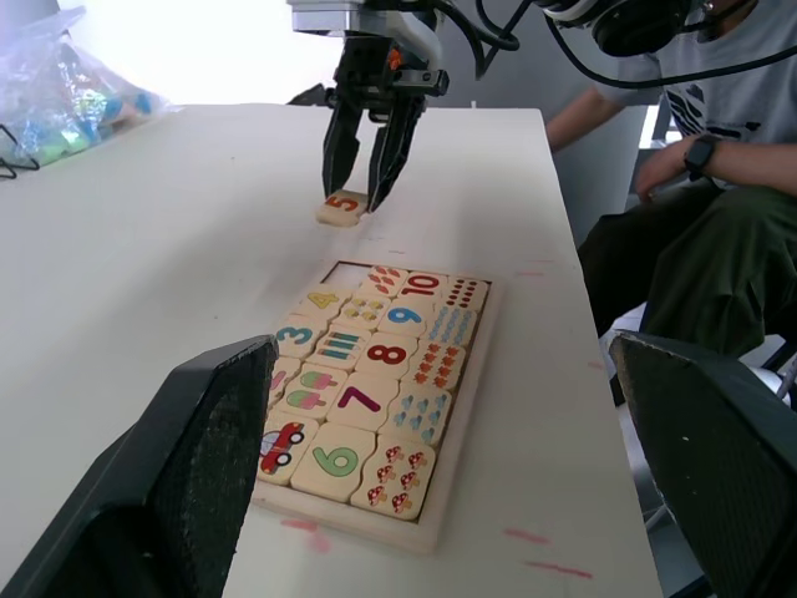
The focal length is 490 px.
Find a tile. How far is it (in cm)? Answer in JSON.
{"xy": [343, 207], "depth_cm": 34.6}
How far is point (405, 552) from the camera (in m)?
0.182
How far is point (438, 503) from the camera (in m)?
0.197
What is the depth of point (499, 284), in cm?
33.4
